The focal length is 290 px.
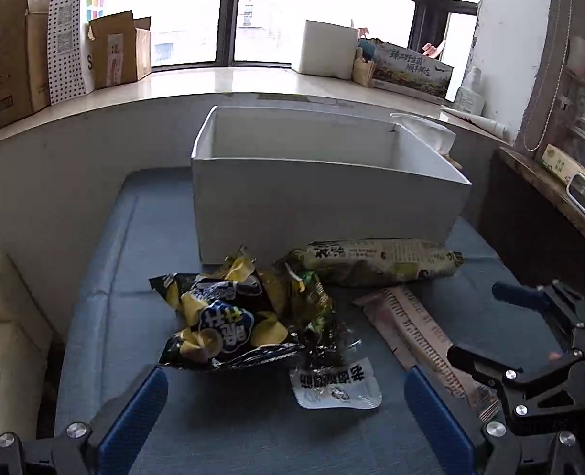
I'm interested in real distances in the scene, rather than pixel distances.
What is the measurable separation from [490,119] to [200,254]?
878mm

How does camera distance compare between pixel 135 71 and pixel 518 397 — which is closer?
pixel 518 397

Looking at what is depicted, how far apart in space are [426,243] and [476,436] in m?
0.254

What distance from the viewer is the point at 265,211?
269 mm

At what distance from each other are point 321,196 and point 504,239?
3.098 feet

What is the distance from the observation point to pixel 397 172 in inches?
10.20

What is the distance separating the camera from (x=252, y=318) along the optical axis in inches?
8.09

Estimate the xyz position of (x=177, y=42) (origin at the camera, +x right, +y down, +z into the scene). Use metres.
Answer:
(-0.374, -0.679, 0.779)

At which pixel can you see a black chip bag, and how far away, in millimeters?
(222, 325), 197 millimeters

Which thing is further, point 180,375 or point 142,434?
point 180,375

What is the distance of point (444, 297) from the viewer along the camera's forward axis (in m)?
0.301

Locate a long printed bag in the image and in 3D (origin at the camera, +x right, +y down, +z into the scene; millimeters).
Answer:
(379, 260), at (79, 20, 259)

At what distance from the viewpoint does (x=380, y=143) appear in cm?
44.7

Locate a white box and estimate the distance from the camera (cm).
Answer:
(322, 200), 27.0 cm

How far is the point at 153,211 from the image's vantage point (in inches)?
14.48

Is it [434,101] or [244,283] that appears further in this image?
[434,101]

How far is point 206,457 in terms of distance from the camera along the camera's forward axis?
0.152 meters

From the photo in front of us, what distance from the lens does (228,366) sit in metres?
0.185

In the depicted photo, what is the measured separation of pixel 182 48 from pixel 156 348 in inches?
38.69

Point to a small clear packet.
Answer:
[334, 387]

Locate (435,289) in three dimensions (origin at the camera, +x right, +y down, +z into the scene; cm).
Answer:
(16.8, 5.6, 31.1)
